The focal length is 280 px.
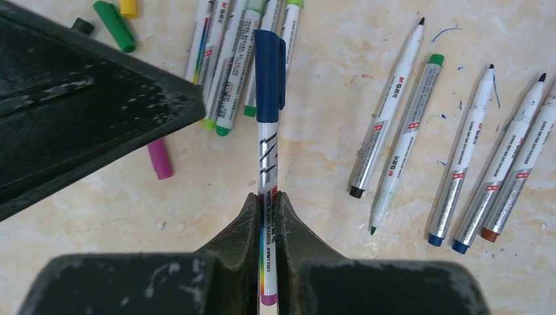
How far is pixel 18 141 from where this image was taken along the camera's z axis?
0.075m

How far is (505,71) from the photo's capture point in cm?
19.7

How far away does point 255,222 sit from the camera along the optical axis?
0.103 m

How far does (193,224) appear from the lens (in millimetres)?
231

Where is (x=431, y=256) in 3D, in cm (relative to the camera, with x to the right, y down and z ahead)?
(11.5, 7.3, 21.1)

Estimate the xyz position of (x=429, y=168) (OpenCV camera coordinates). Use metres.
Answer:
(0.111, 0.007, 0.207)

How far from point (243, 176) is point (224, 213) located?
34 millimetres

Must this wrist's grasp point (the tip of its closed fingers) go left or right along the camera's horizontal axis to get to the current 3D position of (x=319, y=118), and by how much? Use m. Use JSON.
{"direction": "right", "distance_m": 0.035}

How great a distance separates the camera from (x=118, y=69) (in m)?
0.084

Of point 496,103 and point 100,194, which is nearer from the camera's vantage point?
point 496,103

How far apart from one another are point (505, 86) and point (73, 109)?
25.1 cm

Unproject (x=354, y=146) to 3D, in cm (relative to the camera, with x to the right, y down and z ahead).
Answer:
(5.7, -1.0, 21.2)

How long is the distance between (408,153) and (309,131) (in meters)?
0.072

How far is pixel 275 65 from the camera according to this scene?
0.424 ft

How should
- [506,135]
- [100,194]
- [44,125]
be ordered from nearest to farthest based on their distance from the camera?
[44,125], [506,135], [100,194]

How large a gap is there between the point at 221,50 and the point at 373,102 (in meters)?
0.118

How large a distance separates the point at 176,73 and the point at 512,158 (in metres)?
0.253

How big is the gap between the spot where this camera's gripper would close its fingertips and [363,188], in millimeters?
85

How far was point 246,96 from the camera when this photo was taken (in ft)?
0.690

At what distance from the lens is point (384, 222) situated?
0.700 ft

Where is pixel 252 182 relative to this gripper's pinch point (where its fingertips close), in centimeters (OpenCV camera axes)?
(-1.7, -0.3, 7.4)

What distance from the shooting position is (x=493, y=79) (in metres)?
0.192

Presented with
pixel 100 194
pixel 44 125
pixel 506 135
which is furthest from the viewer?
pixel 100 194

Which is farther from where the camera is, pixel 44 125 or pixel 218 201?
pixel 218 201

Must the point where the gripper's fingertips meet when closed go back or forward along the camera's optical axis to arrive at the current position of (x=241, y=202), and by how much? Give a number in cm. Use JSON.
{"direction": "forward", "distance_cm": 7.6}

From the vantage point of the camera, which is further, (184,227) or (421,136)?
(184,227)
